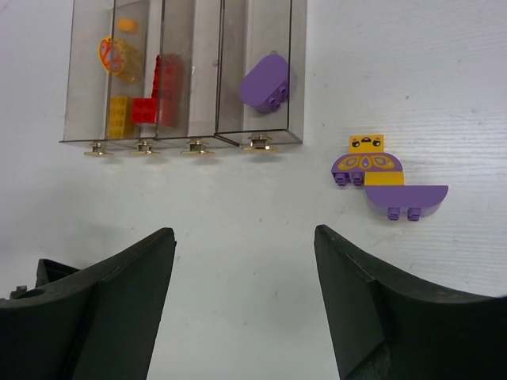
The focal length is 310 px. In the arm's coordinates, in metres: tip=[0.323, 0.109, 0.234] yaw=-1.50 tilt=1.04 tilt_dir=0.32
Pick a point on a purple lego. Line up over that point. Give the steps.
Purple lego: pixel (264, 86)
Going straight down, the gripper lands at: (326, 229)
Offset right in the image: about -0.052 m
Offset up in the image: about 0.155 m
Image right, in the arm's axes = (cos(yaw), sin(yaw)) = (cos(-1.50), sin(-1.50)) = (0.071, -0.997)
Image up, in the arm's axes = (-sin(yaw), cos(yaw)) = (0.997, 0.071)
Move = offset right * image right + offset up * image up = -0.052 * (0.071, -0.997) + 0.155 * (0.997, 0.071) = (0.151, 0.063) m
Goal = tip + move = (0.323, 0.109) + (0.151, 0.063) = (0.474, 0.172) m
Length of the move = sqrt(0.151^2 + 0.063^2) = 0.164 m
Already lined up (within 0.02 m)? 0.164 >= 0.02, so no
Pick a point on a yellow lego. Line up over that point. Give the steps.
Yellow lego: pixel (372, 142)
Going straight down, the gripper lands at: (326, 229)
Offset right in the image: about 0.054 m
Offset up in the image: about 0.081 m
Image right, in the arm's axes = (cos(yaw), sin(yaw)) = (cos(-1.50), sin(-1.50)) = (0.071, -0.997)
Image up, in the arm's axes = (-sin(yaw), cos(yaw)) = (0.997, 0.071)
Move = offset right * image right + offset up * image up = 0.054 * (0.071, -0.997) + 0.081 * (0.997, 0.071) = (0.085, -0.048) m
Goal = tip + move = (0.323, 0.109) + (0.085, -0.048) = (0.408, 0.061) m
Length of the move = sqrt(0.085^2 + (-0.048)^2) = 0.098 m
Already lined up (within 0.02 m)? 0.098 >= 0.02, so no
